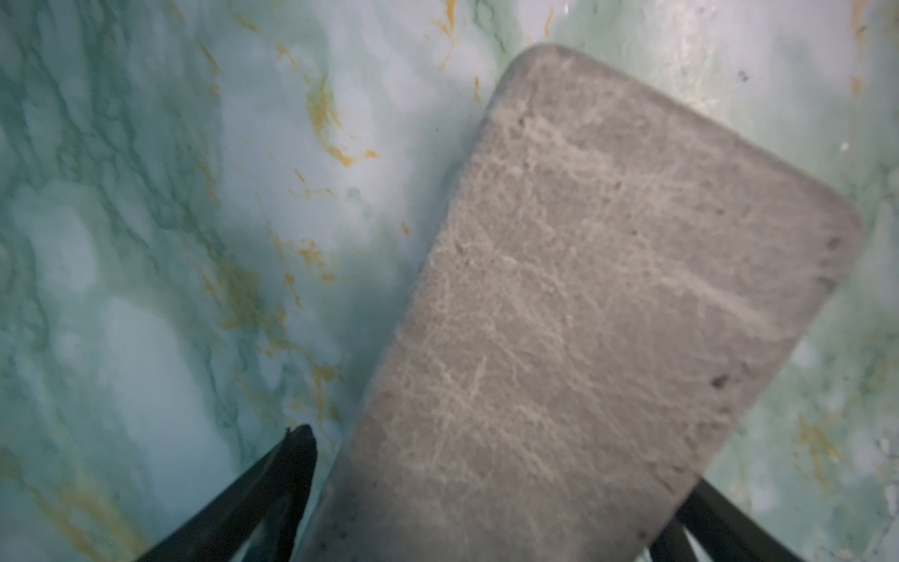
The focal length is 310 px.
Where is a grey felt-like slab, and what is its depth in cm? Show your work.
Pixel: (641, 258)
Opposite edges: (414, 295), (731, 431)
Apparent size = √((731 - 414)² + (431 - 295)²) = 345 px
Real size ≈ 5.9 cm
Distance from the camera = focal length · real size / apparent size = 310 · 5.9 / 345 = 5.3 cm
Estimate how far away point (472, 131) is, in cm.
8.4
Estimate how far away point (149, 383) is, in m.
0.108
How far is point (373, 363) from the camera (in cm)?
9.9
